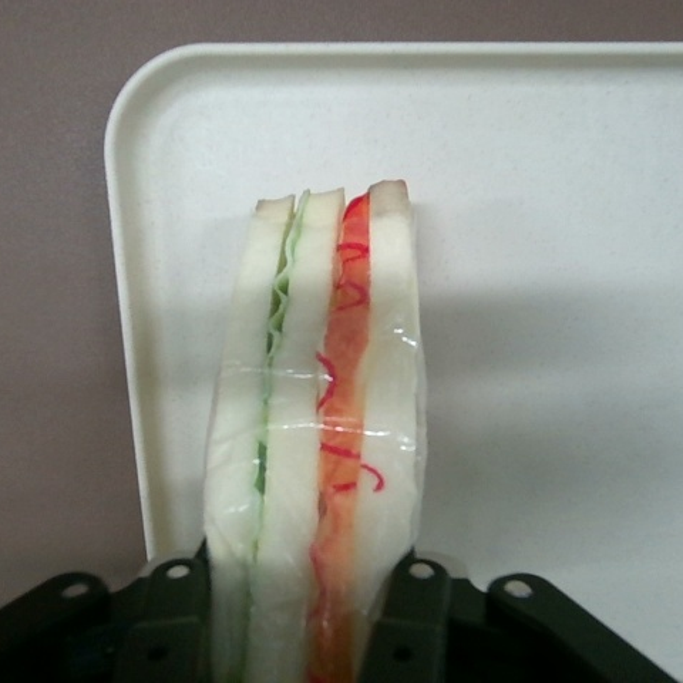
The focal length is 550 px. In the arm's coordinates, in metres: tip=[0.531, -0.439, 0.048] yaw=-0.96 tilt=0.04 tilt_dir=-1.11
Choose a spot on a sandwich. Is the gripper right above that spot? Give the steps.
Sandwich: pixel (316, 426)
Where the gripper would land: (317, 525)
Gap right in the image ≈ 0.002 m
Gap up in the image ≈ 0.041 m
Image right, in the arm's axes = (cos(yaw), sin(yaw)) = (cos(-0.96), sin(-0.96)) = (0.574, -0.819)
Image up, in the arm's axes = (-sin(yaw), cos(yaw)) = (0.819, 0.574)
Move = gap right · image right + gap up · image up = 0.002 · (0.574, -0.819) + 0.041 · (0.819, 0.574) = (0.035, 0.022) m
Goal = tip + move = (0.531, -0.439) + (0.035, 0.022) = (0.566, -0.417) m
Distance to move = √(0.035² + 0.022²) = 0.041 m
Lined up (within 0.02 m)? 0.041 ≥ 0.02, so no
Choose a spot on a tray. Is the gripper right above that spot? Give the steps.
Tray: pixel (609, 256)
Where the gripper would land: (317, 525)
Gap right in the image ≈ 0.106 m
Gap up in the image ≈ 0.077 m
Image right, in the arm's axes = (cos(yaw), sin(yaw)) = (cos(-0.96), sin(-0.96)) = (0.574, -0.819)
Image up, in the arm's axes = (-sin(yaw), cos(yaw)) = (0.819, 0.574)
Move = gap right · image right + gap up · image up = 0.106 · (0.574, -0.819) + 0.077 · (0.819, 0.574) = (0.124, -0.043) m
Goal = tip + move = (0.531, -0.439) + (0.124, -0.043) = (0.655, -0.482) m
Distance to move = √(0.124² + (-0.043)²) = 0.131 m
Lined up (within 0.02 m)? 0.131 ≥ 0.02, so no
